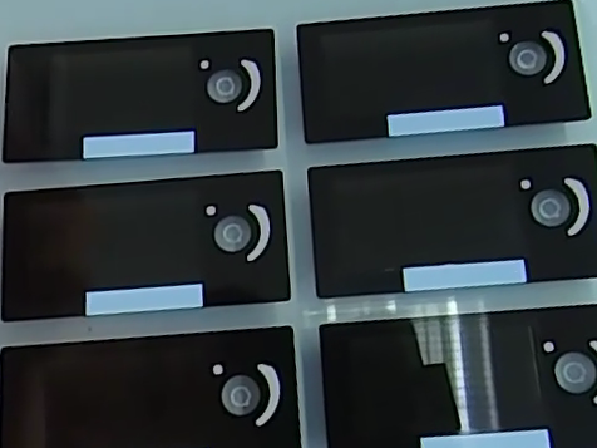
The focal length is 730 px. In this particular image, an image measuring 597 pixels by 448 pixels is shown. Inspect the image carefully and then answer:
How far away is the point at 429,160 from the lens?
15.3cm

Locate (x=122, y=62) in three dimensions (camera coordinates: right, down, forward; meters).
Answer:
(-0.039, -0.036, 0.162)

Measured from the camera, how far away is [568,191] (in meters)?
0.150

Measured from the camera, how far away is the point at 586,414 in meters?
0.141

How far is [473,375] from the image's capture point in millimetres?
144

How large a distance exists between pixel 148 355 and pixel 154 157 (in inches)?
1.64

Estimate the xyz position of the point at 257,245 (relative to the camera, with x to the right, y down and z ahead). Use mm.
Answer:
(-8, 4, 151)

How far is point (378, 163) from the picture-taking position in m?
0.154

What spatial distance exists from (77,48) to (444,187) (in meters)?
0.087

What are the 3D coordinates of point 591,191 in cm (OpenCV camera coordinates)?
(6.0, -0.7, 15.0)

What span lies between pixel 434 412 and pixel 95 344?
6.9cm

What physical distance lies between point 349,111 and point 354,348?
0.050m

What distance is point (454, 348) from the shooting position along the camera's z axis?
0.476 feet

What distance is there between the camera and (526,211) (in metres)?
0.150

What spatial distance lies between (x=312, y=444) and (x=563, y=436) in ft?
0.157

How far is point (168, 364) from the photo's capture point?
0.484ft

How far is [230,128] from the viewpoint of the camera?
0.157 metres
